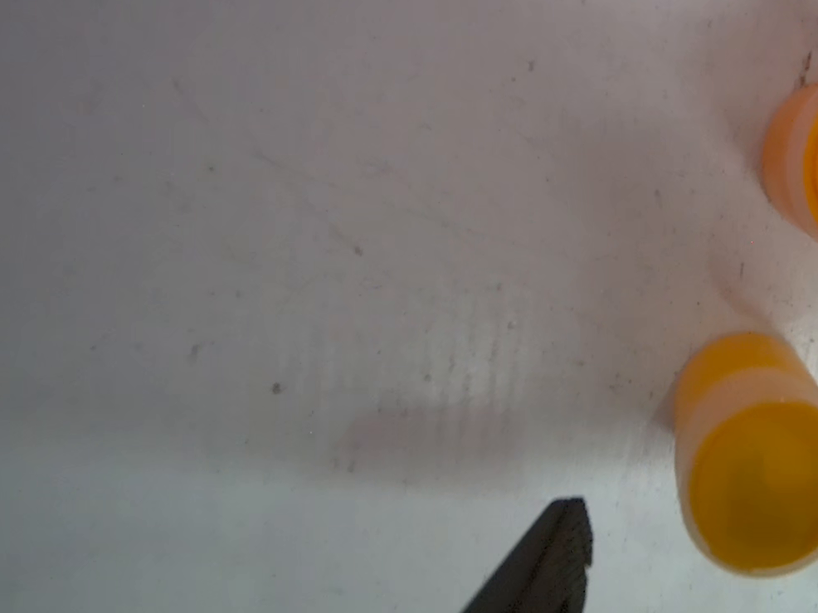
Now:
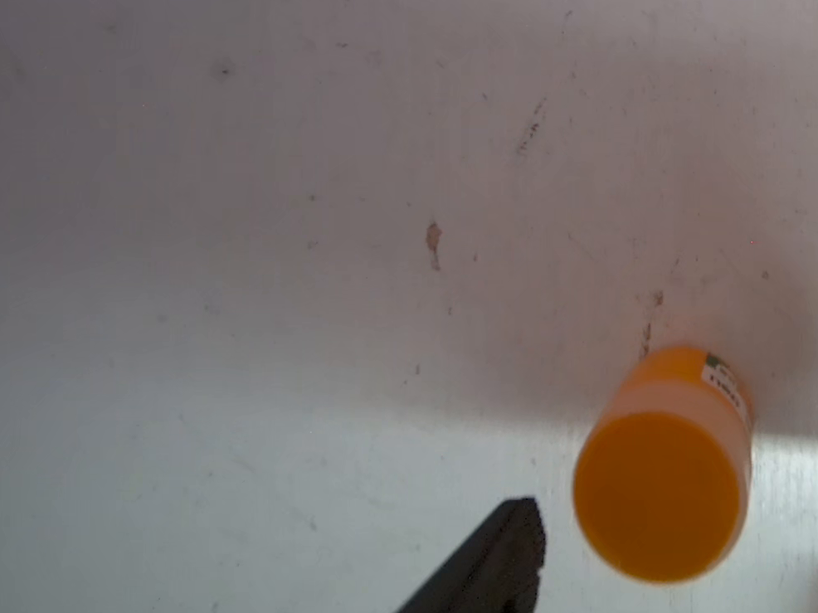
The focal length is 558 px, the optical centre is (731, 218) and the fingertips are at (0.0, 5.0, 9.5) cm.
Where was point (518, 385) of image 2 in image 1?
[654, 100]
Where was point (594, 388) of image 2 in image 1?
[741, 118]
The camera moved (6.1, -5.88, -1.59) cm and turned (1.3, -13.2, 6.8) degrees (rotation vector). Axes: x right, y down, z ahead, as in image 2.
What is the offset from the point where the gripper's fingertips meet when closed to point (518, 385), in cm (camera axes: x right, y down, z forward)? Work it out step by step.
In image 1: (654, 100)
Lens distortion: small
Corrected for the turn = (654, 100) rotated by (-1.3, 13.2, -6.8) degrees = (770, 116)
Disparity in y = 116 − 385 = -269 px
Pixels from centre = 116 − 218 = -102 px
Depth = (focal length × move down − pixels from centre × move ahead) ÷ disparity = (558 × (-5.88) − (-102) × (-1.59)) ÷ (-269) = (-3281.04 − 162.18) ÷ (-269) = -3443.22 ÷ (-269) = 12.8 cm
Right of the camera ≈ -4.9 cm
Down from the camera ≈ 3.6 cm
Offset = (right, down, depth) − fingertips = (-4.9, 3.6, 12.8) − (0.0, 5.0, 9.5) = (-4.9, -1.4, 3.3) cm
Between the fingers? no
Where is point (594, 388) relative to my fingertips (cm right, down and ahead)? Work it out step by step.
In image 1: (741, 118)
Lens distortion: small
Corrected for the turn = (741, 118) rotated by (-1.3, 13.2, -6.8) degrees = (860, 120)
Disparity in y = 120 − 388 = -268 px
Pixels from centre = 120 − 218 = -98 px
Depth = (focal length × move down − pixels from centre × move ahead) ÷ disparity = (558 × (-5.88) − (-98) × (-1.59)) ÷ (-268) = (-3281.04 − 155.82) ÷ (-268) = -3436.86 ÷ (-268) = 12.8 cm
Right of the camera ≈ -3.1 cm
Down from the camera ≈ 3.7 cm
Offset = (right, down, depth) − fingertips = (-3.1, 3.7, 12.8) − (0.0, 5.0, 9.5) = (-3.1, -1.3, 3.3) cm
Between the fingers? no
